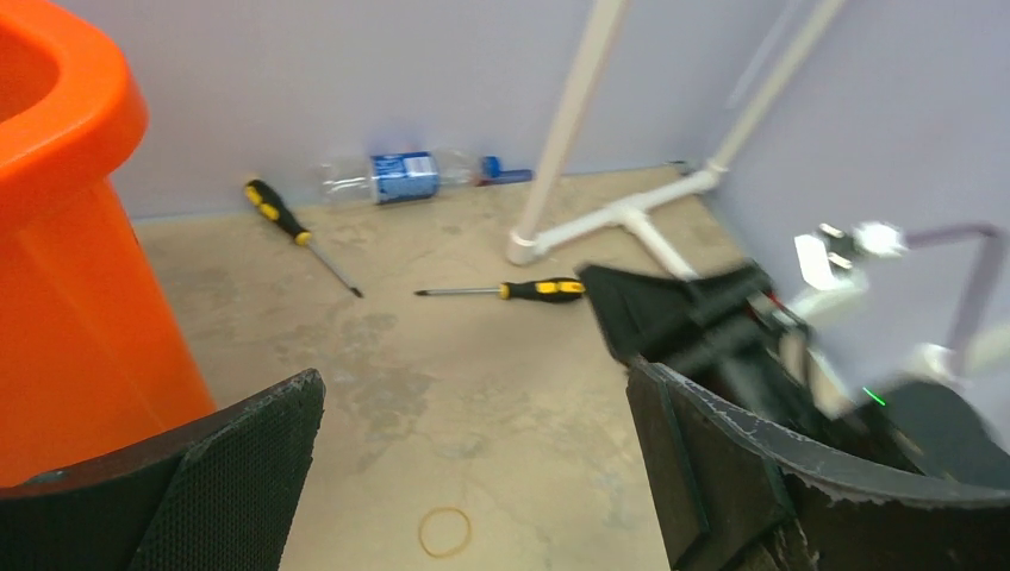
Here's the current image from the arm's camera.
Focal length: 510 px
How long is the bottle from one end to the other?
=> 23 cm
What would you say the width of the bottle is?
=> 6 cm
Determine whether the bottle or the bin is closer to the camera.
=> the bin
